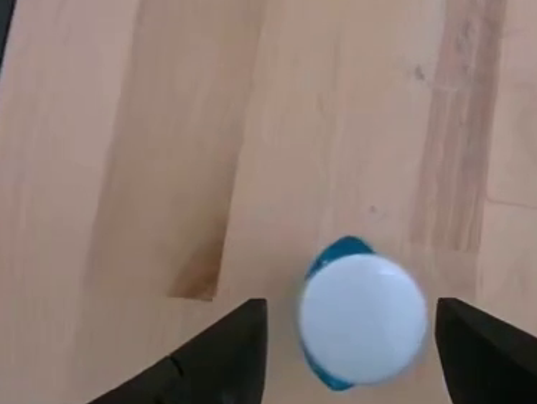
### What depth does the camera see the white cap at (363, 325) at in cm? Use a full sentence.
The camera is separated from the white cap at (363, 325) by 8 cm.

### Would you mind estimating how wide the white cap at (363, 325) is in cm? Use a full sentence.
The breadth of the white cap at (363, 325) is about 2 cm.

